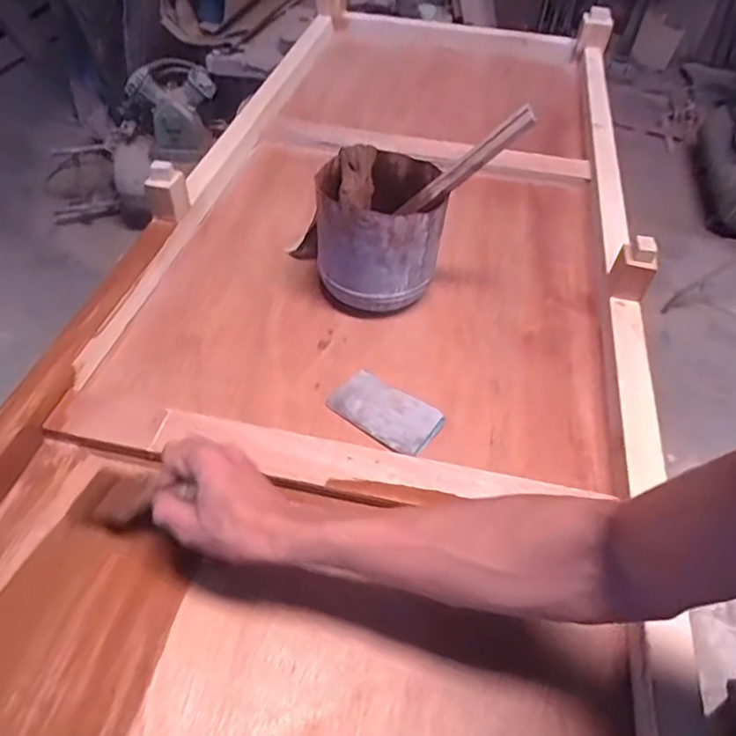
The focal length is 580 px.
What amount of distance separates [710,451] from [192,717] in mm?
2157

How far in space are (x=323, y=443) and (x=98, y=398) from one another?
0.782 feet

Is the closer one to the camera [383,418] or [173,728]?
[173,728]

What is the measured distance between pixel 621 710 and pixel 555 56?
1235mm

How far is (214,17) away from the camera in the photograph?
2.19 meters

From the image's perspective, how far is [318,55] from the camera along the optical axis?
136.4 cm

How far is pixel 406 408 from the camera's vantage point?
62.0cm

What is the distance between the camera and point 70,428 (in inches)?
22.51

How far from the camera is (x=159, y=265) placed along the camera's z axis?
0.72m

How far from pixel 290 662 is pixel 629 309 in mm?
540

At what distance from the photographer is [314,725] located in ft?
1.41

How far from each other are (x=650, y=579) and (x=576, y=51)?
1238mm

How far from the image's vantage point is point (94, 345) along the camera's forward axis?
0.63m

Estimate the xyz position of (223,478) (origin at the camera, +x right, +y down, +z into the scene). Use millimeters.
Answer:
(-105, 80, 421)

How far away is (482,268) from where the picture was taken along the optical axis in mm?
823

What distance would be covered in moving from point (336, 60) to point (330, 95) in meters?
0.09

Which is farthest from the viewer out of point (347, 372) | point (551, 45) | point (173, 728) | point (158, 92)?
point (158, 92)

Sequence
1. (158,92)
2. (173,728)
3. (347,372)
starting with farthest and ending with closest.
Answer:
(158,92), (347,372), (173,728)

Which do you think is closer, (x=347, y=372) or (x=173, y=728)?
(x=173, y=728)

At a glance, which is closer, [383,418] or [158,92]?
[383,418]

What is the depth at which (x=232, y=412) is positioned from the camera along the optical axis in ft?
2.06

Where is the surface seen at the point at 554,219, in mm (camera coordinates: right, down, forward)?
(279, -222, 872)

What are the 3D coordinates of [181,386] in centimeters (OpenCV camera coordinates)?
(-20.4, 2.1, 63.6)
